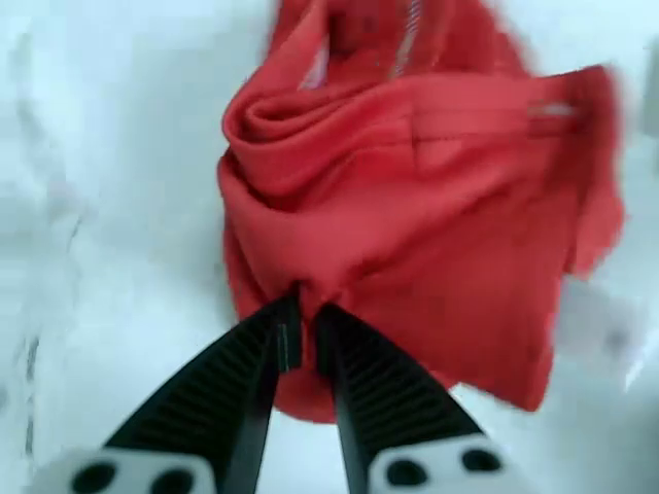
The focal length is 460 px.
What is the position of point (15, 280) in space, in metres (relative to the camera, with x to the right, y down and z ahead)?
(-0.151, 0.016, 0.224)

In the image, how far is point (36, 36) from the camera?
209 mm

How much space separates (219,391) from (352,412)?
0.027 m

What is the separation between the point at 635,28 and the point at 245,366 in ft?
0.713

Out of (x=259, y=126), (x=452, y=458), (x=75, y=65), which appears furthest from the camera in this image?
(x=75, y=65)

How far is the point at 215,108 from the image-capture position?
216 millimetres

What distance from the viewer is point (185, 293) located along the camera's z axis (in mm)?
237

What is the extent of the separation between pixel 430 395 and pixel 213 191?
16.1 centimetres

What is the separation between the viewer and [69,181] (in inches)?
8.55

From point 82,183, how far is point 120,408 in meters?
0.122

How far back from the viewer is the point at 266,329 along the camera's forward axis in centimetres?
11.8

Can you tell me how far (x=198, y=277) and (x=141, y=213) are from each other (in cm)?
4.1

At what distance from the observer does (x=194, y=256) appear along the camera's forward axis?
0.232m

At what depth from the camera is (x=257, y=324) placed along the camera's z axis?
11.9cm

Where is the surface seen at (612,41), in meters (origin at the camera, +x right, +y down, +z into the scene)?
(0.123, -0.089, 0.202)

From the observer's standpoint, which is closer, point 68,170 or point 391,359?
point 391,359

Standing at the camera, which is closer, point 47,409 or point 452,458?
point 452,458

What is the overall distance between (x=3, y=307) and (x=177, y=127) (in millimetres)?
123

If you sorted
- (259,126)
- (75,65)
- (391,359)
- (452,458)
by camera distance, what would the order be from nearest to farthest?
(452,458)
(391,359)
(259,126)
(75,65)

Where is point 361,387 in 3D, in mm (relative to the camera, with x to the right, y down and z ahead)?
(7, 29, 97)

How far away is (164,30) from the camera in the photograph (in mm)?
210

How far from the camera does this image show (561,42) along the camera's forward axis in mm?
203

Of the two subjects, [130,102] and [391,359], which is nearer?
[391,359]
